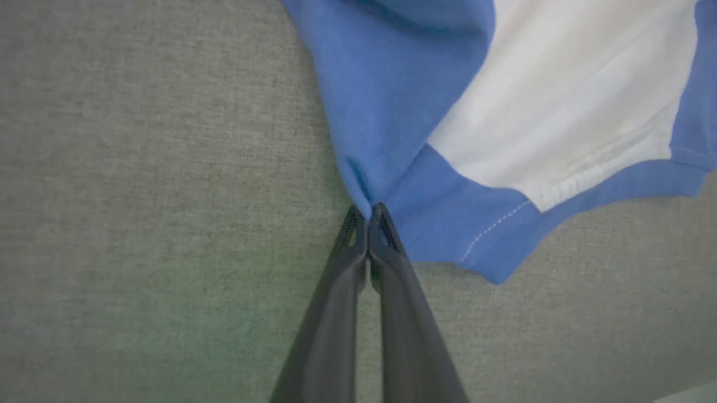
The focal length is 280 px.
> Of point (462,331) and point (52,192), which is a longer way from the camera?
point (462,331)
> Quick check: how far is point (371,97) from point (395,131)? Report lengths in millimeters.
16 mm
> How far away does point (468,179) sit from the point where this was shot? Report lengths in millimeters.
116 mm
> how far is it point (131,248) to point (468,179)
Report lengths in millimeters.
129 mm
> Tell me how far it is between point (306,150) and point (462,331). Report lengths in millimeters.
102 mm
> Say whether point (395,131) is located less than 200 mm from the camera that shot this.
yes
